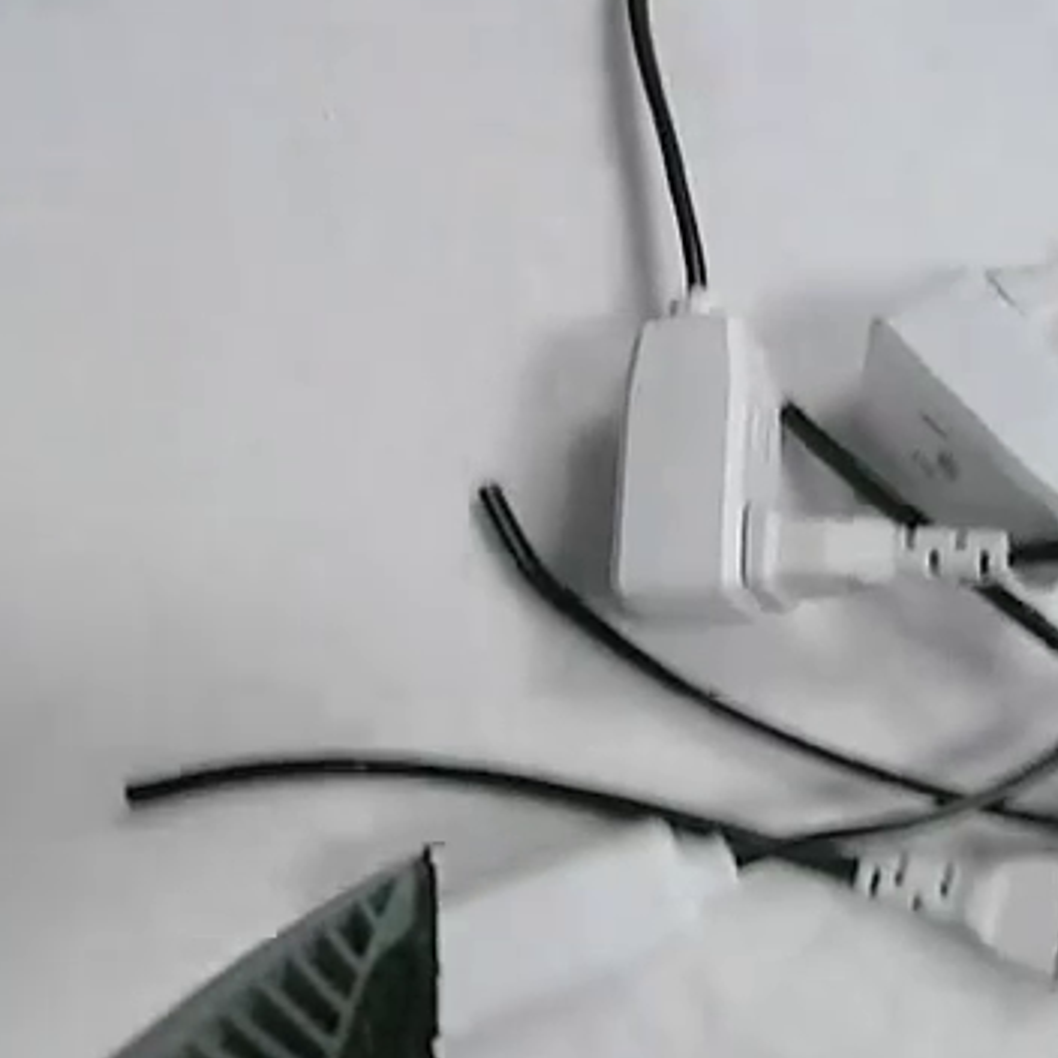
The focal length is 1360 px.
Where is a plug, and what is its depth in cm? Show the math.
Position in the image: (701, 410)
Edges: (690, 618), (707, 300)
Size in the image = √((707 - 690)² + (618 - 300)²) = 318 px
Real size ≈ 4.8 cm
Depth = focal length × real size / size in the image = 1360 × 4.8 / 318 = 20.5 cm
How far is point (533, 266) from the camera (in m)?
0.219
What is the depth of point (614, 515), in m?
0.220
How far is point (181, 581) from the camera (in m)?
0.216
